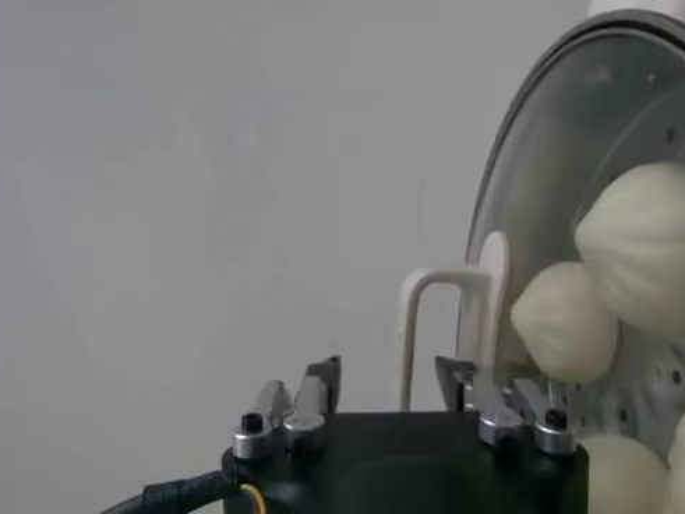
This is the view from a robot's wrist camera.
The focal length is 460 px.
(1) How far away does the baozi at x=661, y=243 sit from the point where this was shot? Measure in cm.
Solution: 18.3 centimeters
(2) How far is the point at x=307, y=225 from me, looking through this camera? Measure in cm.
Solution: 52.5 centimeters
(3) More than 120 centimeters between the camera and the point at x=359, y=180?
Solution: nope
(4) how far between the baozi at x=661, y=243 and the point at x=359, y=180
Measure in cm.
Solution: 36.2 centimeters
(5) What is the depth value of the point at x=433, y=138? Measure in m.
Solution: 0.509 meters
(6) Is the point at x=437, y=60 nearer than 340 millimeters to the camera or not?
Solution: nope
